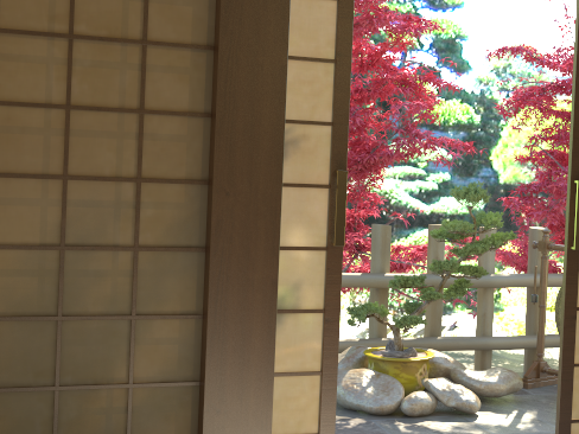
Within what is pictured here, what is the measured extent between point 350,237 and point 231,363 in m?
3.86

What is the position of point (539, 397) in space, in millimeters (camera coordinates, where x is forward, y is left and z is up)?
(6534, -1570, -1142)

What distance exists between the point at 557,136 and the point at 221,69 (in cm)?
561

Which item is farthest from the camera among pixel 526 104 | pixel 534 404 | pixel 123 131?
pixel 526 104

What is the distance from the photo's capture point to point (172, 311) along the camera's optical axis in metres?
3.97

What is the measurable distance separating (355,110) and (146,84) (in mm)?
3584

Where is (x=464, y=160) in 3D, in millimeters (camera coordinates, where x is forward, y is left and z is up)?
(10887, -1828, 589)

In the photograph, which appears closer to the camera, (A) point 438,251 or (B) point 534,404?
(B) point 534,404

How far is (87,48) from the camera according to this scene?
3.83 m

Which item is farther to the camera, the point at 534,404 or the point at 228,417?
the point at 534,404

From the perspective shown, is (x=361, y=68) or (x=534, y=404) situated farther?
(x=361, y=68)

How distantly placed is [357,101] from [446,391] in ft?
8.90

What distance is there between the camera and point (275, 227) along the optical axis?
396 centimetres

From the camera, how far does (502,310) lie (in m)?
11.0

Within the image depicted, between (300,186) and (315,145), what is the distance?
0.17m

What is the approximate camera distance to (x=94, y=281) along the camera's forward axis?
3895 mm

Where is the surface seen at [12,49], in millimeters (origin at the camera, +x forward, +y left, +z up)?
(3772, 954, 584)

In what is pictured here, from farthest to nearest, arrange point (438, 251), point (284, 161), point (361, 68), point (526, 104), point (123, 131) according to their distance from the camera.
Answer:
1. point (526, 104)
2. point (361, 68)
3. point (438, 251)
4. point (284, 161)
5. point (123, 131)

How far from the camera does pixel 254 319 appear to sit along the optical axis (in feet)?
13.0

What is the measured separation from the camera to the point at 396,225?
10857 millimetres

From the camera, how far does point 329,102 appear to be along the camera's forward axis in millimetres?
4191

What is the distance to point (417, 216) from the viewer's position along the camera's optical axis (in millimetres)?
10881

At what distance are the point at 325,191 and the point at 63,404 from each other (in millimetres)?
1258
